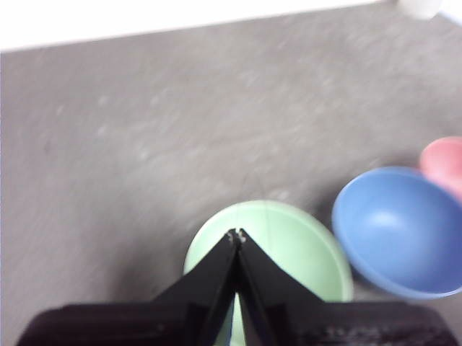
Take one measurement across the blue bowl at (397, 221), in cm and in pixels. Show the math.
Actual size ≈ 15.5 cm
Edge pixels: (397, 167), (397, 294)
Size in the image = 294 - 167 = 127 px
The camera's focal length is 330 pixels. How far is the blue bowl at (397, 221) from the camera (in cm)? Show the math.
Depth = focal length × actual size / size in the image = 330 × 15.5 / 127 = 40.3 cm
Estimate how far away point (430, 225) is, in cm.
40.9
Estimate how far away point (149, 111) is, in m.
0.559
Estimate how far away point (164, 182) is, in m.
0.463
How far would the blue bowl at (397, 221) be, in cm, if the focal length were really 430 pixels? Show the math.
Depth = focal length × actual size / size in the image = 430 × 15.5 / 127 = 52.5 cm
